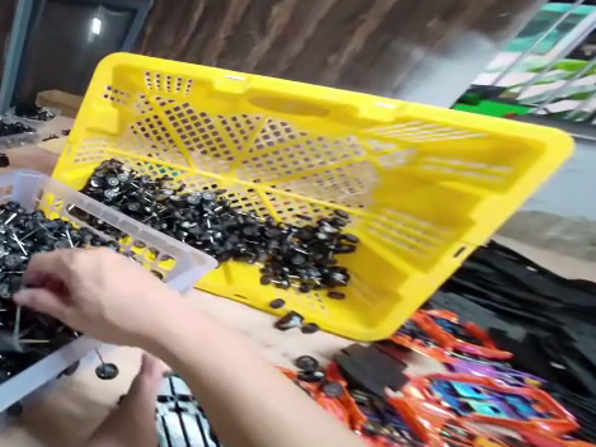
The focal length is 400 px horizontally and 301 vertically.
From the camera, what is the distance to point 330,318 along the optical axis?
2.173 feet

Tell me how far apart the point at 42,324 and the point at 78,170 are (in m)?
0.348

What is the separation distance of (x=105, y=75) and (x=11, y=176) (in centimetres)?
22.0

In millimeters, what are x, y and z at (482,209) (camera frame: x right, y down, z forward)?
(165, -24, 620)

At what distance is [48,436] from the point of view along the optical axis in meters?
0.303

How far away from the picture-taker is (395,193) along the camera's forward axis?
29.46 inches

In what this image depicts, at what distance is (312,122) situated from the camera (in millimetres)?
711

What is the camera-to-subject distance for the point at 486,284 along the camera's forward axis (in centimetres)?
97.0

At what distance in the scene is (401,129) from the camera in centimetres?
64.6

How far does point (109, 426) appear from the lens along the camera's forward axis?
0.275 meters

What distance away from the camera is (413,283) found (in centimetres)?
64.5

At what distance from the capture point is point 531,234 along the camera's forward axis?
8.400 feet

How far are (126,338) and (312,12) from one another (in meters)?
2.082

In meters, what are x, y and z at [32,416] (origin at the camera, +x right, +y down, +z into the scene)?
(-0.192, 0.227, 0.304)

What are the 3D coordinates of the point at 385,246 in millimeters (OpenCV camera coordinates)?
(99, 38, 714)

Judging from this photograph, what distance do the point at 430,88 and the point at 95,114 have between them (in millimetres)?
1818

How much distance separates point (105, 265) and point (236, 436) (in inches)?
4.87
